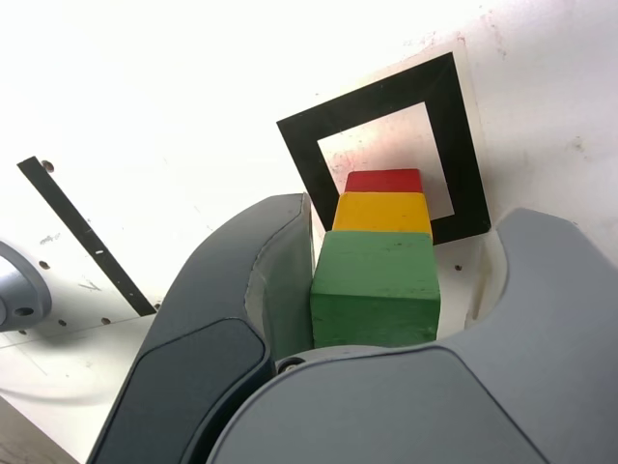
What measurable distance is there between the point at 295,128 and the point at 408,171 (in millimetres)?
68

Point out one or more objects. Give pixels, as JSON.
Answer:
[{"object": "green block", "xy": [377, 288]}]

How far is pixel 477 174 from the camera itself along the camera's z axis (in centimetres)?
21.0

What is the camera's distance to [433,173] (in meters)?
0.214

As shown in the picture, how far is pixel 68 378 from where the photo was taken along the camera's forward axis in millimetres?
404

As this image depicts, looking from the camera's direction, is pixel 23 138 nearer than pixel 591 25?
No

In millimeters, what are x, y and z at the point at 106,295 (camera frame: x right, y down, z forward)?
(-171, 54, 321)

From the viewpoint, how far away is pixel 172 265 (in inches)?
11.36

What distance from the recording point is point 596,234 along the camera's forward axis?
0.701 ft

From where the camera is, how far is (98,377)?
392 mm

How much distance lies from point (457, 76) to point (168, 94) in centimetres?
15.8

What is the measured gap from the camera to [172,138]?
232mm

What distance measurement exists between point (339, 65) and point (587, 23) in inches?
4.37

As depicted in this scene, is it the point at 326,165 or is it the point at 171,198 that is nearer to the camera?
the point at 326,165

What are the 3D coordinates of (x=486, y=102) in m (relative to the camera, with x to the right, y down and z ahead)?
(0.091, -0.066, 0.190)

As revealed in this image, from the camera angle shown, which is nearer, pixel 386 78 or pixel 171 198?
pixel 386 78

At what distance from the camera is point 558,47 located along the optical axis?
172mm

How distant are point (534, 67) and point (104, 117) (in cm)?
24.1
